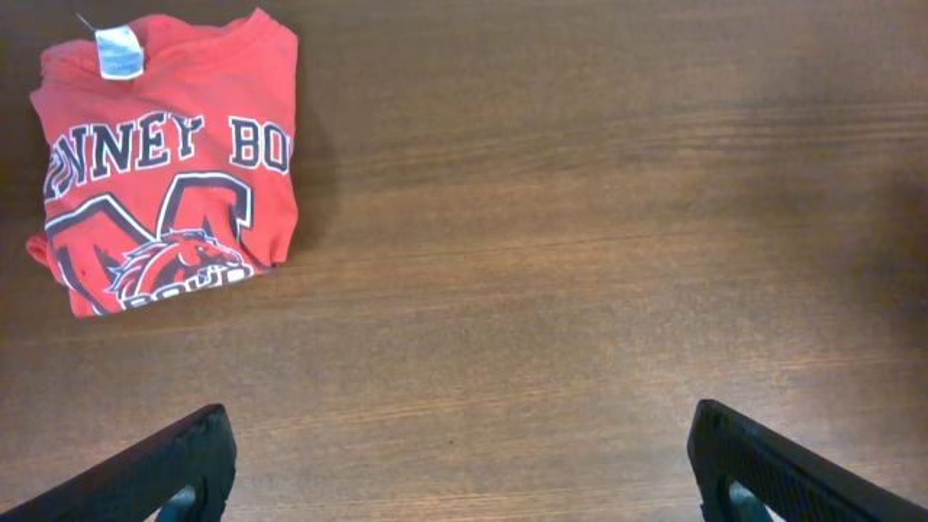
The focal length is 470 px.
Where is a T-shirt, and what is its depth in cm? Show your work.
Position in the image: (168, 189)
Endpoints: (50, 163), (289, 163)
Size in pixels = 289 - 50 = 239 px
True size ≈ 15.4 cm
Distance = focal length · true size / size in pixels = 470 · 15.4 / 239 = 30.3 cm
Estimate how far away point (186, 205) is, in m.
0.295
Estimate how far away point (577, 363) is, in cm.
32.0
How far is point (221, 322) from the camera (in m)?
0.328
